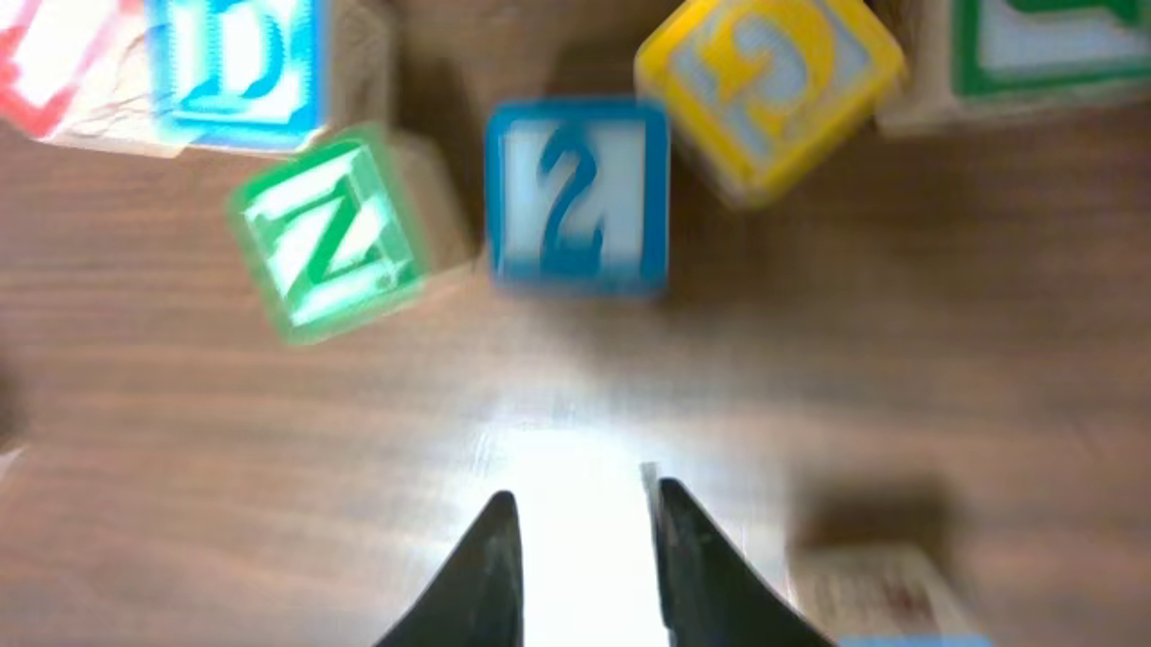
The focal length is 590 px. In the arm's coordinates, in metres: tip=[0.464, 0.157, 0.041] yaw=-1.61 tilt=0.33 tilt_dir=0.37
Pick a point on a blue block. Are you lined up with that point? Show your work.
Blue block: at (238, 47)
Going straight down, the gripper lands at: (594, 446)
Offset right in the picture ~ -0.059 m
Offset up in the picture ~ 0.081 m
Picture right, in the arm's axes = (cos(yaw), sin(yaw)) = (cos(-1.61), sin(-1.61)) = (-0.039, -0.999)
Picture up, in the arm's axes = (-sin(yaw), cos(yaw)) = (0.999, -0.039)
Move = offset right * picture right + offset up * picture up = -0.059 * (-0.039, -0.999) + 0.081 * (0.999, -0.039) = (0.083, 0.056) m
New position = tip + move = (0.464, 0.157) + (0.083, 0.056) = (0.547, 0.213) m
Distance to move = sqrt(0.083**2 + 0.056**2) = 0.100 m
Lined up (within 0.02 m)? 0.100 >= 0.02, so no
